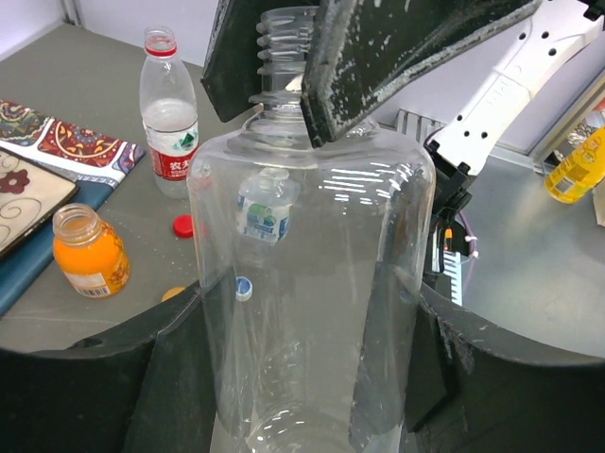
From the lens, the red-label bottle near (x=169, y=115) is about forty-two centimetres away.
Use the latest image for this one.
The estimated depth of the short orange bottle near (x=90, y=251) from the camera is thirty-six centimetres.
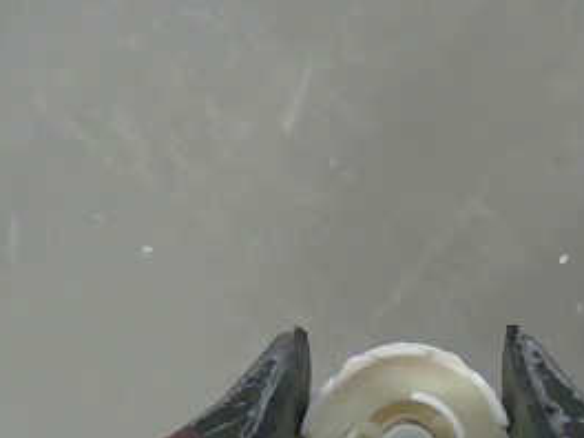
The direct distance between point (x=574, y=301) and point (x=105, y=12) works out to nineteen centimetres.
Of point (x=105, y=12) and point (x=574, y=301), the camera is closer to point (x=574, y=301).
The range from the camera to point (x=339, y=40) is thirty centimetres.
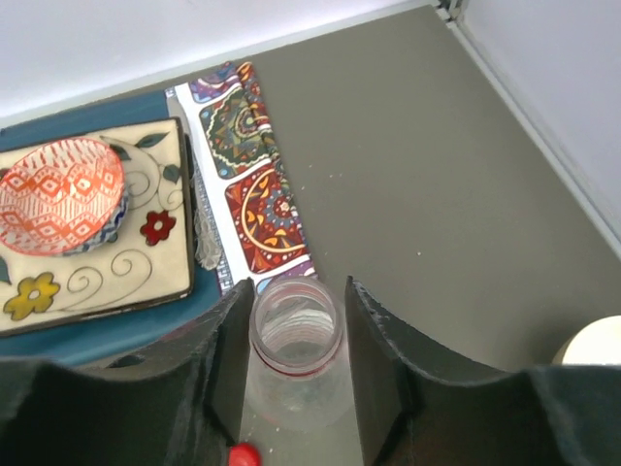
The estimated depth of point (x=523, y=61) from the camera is forty-five centimetres.
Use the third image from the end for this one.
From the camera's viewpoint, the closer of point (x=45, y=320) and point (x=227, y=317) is point (x=227, y=317).
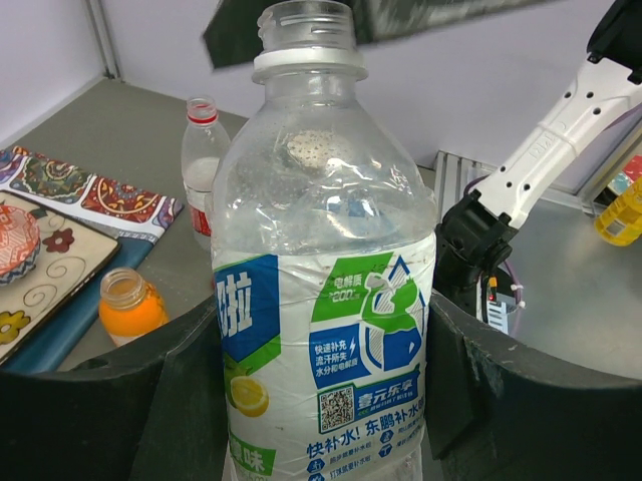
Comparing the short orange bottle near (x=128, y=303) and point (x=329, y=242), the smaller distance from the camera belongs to point (x=329, y=242).
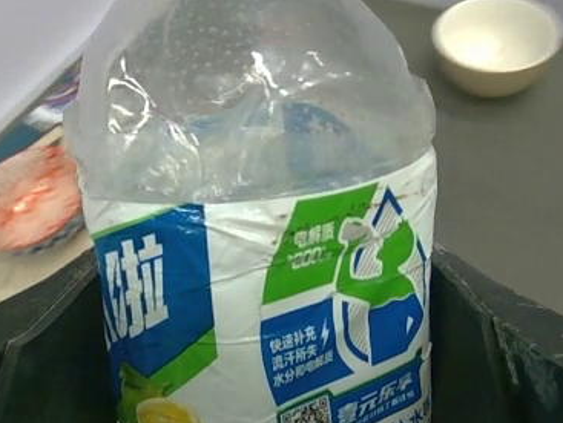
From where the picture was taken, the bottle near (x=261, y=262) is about nine centimetres away.
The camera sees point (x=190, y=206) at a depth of nine centimetres.
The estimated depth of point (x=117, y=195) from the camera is nine centimetres.
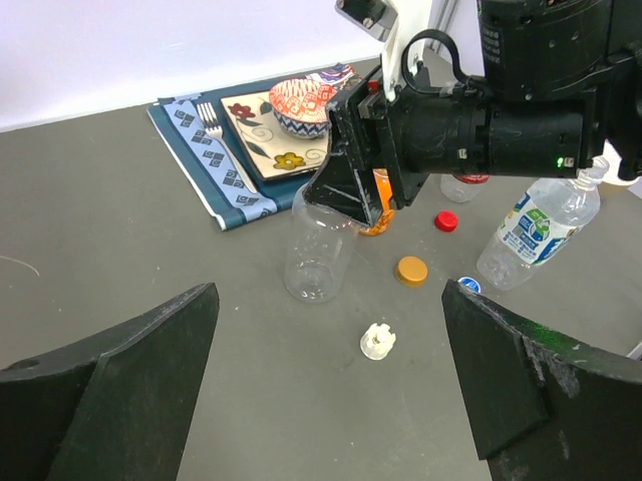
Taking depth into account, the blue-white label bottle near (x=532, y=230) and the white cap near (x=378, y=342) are twenty-one centimetres apart.
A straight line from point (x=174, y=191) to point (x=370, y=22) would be thirty-nine centimetres long.
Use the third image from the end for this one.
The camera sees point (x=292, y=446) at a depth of nine centimetres.
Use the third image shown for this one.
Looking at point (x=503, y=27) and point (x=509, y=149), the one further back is point (x=503, y=27).
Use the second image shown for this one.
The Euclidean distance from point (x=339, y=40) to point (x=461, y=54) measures four centimetres.
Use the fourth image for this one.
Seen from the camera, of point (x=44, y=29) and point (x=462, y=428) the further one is point (x=44, y=29).
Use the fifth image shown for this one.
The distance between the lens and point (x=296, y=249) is nine centimetres.
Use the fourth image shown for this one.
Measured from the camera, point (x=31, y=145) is sixty-five centimetres away.
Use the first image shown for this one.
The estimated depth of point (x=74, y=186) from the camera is forty-eight centimetres.
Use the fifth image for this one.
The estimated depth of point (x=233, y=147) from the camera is nine centimetres.
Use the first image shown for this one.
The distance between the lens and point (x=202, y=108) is sixty-six centimetres.
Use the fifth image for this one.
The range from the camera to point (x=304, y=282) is ten centimetres.
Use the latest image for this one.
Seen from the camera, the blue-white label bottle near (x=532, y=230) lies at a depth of forty-three centimetres.
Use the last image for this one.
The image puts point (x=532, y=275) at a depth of fifty-three centimetres.
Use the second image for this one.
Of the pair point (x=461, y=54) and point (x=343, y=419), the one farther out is point (x=461, y=54).
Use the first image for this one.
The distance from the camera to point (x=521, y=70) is forty centimetres.
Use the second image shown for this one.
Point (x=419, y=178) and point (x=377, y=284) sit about four centimetres from each other.
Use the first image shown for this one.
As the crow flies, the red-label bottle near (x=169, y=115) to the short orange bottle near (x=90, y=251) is seventeen centimetres.
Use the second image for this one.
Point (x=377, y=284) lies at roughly twenty-nine centimetres from the camera.
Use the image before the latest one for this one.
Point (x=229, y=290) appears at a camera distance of nine centimetres.
